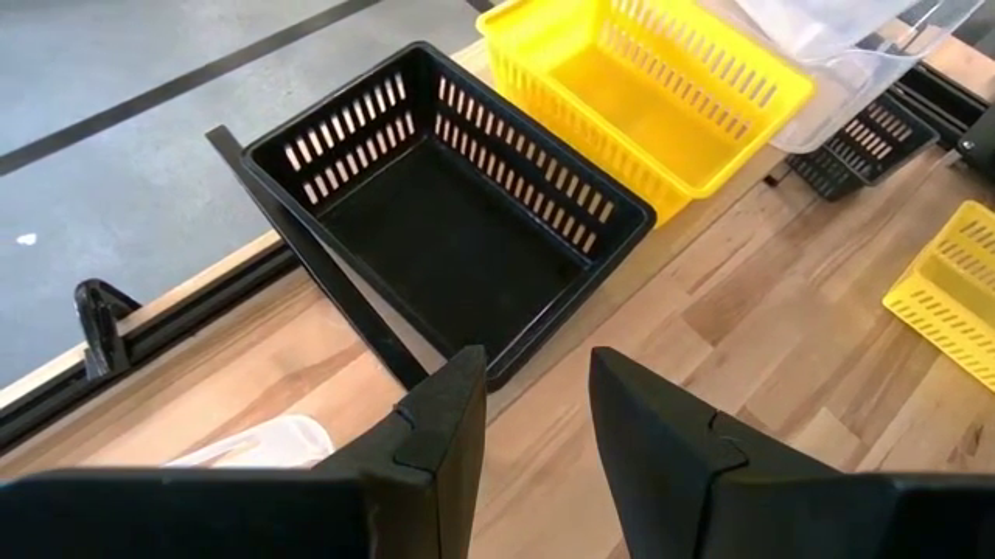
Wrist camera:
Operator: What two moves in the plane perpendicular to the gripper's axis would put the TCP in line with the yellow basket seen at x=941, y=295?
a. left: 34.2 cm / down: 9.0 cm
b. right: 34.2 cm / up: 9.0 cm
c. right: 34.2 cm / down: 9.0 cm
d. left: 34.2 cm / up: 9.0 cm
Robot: c.
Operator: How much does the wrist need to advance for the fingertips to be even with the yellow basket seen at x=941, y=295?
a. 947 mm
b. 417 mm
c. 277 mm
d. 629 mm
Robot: c.
